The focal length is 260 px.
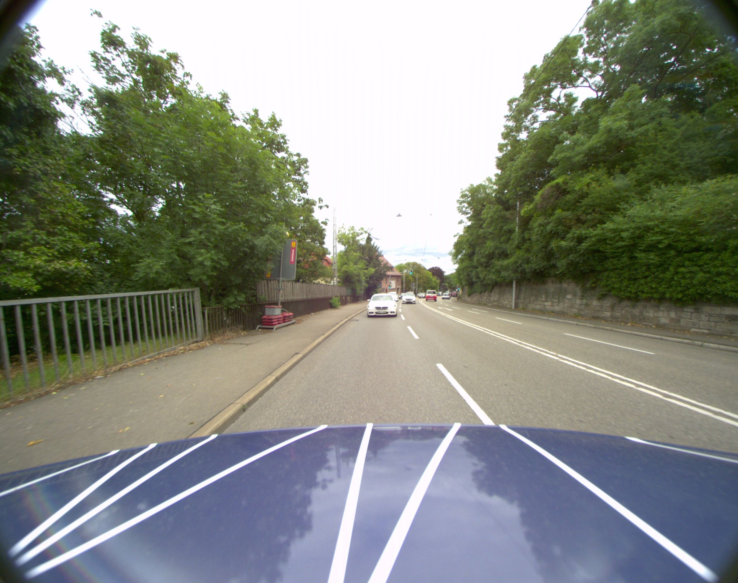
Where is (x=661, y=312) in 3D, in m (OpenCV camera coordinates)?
(11.82, 0.75, 10.53)

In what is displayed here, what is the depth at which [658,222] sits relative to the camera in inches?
395

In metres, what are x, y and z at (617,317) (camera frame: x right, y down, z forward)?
(11.92, 1.13, 12.51)

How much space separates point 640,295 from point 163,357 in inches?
676

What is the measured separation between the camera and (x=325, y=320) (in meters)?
14.1

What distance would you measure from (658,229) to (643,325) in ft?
13.4

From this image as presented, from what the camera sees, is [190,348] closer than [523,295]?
Yes

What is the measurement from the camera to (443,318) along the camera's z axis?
15.2 meters

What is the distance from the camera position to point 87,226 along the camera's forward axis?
5802mm

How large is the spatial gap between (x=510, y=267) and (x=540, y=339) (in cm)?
1547

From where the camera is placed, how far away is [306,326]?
11.3 m

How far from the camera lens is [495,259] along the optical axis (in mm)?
25000

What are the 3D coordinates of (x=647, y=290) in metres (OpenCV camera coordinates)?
(11.59, -0.15, 10.84)

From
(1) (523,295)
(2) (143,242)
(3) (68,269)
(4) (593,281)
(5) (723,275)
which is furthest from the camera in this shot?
(1) (523,295)

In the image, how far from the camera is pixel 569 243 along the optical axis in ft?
45.2

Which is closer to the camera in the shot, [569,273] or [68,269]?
[68,269]

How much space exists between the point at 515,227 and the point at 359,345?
20839 mm

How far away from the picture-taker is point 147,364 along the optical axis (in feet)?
16.9

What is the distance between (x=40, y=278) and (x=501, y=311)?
2477 centimetres

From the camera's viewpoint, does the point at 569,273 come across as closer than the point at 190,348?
No

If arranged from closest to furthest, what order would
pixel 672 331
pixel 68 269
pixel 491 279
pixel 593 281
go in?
pixel 68 269, pixel 672 331, pixel 593 281, pixel 491 279

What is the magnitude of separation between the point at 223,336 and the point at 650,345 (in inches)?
542

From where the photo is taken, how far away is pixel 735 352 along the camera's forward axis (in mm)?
7217
